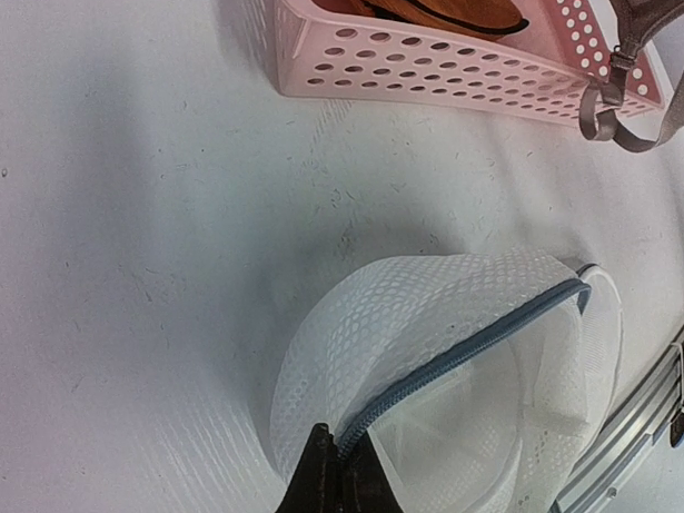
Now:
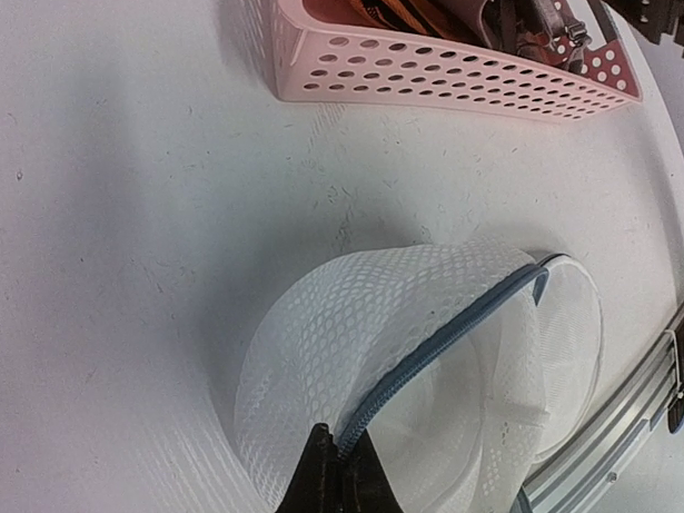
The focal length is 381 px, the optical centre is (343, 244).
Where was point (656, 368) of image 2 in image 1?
[662, 382]
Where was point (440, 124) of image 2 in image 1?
[453, 124]
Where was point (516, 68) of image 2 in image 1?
[537, 68]
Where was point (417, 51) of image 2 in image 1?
[432, 47]
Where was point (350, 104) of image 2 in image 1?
[358, 100]
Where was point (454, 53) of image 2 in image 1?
[472, 50]
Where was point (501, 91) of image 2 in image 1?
[519, 92]
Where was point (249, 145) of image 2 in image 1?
[247, 143]
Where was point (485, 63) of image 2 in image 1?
[505, 62]
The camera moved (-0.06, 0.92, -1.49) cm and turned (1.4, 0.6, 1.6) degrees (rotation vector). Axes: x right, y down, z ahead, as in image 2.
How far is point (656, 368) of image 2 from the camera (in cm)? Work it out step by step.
Same point in image 1: (662, 382)
Lens distortion: too large to triangulate
Depth by eye ≈ 31.0 cm
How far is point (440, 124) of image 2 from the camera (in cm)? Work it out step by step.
Same point in image 1: (453, 124)
Lens distortion: too large to triangulate
Depth by eye ≈ 25.0 cm
